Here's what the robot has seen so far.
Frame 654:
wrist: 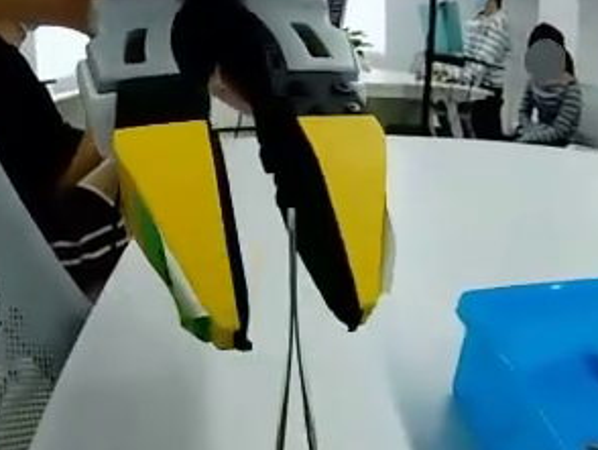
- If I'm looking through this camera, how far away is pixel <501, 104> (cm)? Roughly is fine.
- 237 centimetres
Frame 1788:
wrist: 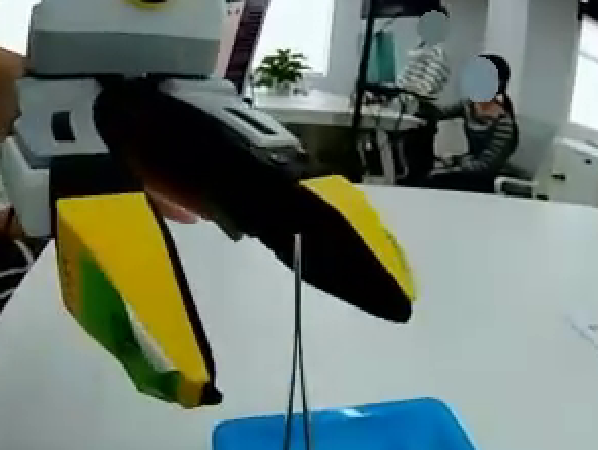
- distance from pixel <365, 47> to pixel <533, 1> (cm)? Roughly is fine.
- 285 centimetres
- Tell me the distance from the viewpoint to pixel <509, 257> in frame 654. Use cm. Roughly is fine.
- 32 centimetres
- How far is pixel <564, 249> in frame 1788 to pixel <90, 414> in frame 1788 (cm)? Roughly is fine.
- 68 centimetres
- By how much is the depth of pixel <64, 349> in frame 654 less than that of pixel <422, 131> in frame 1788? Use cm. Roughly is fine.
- 216 centimetres
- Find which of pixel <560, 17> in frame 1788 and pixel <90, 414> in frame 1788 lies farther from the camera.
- Pixel <560, 17> in frame 1788
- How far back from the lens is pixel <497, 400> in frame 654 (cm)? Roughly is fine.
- 14 centimetres
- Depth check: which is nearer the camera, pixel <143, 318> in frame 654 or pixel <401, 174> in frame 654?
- Pixel <143, 318> in frame 654
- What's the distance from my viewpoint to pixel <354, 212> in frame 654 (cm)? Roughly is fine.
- 9 centimetres
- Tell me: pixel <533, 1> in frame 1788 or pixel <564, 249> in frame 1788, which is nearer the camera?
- Pixel <564, 249> in frame 1788
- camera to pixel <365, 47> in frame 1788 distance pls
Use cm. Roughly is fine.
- 183 centimetres
